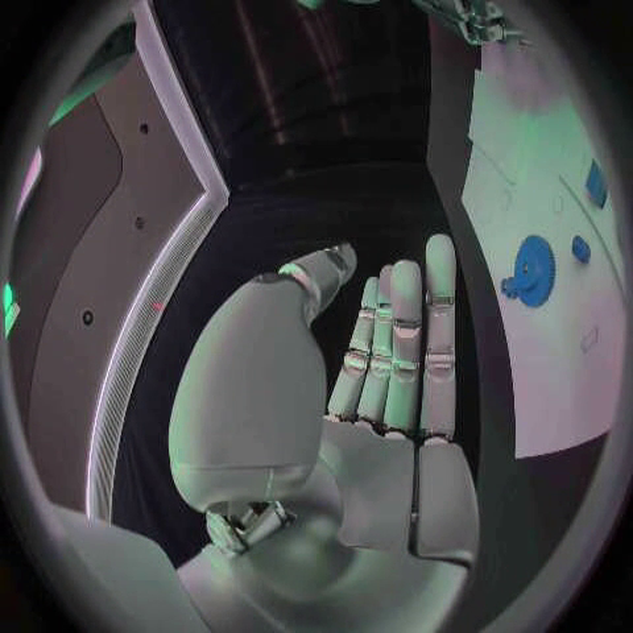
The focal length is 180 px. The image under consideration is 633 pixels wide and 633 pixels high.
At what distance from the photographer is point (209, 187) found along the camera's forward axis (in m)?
1.26

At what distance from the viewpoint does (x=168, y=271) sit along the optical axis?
90.3cm

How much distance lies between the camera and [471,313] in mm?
260

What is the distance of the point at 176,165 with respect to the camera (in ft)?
3.27

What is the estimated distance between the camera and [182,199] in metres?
1.10

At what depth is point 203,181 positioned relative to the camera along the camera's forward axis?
4.001ft

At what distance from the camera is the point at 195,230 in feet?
3.60

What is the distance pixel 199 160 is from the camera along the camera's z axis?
1103 millimetres
